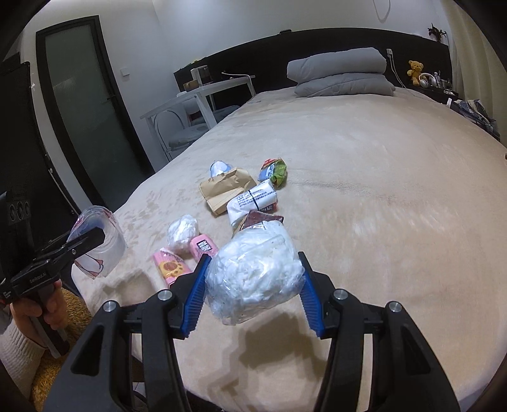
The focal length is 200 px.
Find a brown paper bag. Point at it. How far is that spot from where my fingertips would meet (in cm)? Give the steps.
Where the fingertips would meet: pixel (252, 264), depth ≈ 12.9 cm
Brown paper bag: pixel (222, 188), depth ≈ 31.0 cm
Ahead = object depth - fingertip depth = 31.0 - 12.9 = 18.1 cm
Right of the fingertips ≈ -4.7 cm
Down from the fingertips ≈ -7.2 cm
Total distance = sqrt(ahead^2 + right^2 + down^2) = sqrt(18.1^2 + (-4.7)^2 + (-7.2)^2) = 20.0 cm
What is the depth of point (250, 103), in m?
1.284
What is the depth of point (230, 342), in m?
0.161
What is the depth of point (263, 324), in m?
0.168
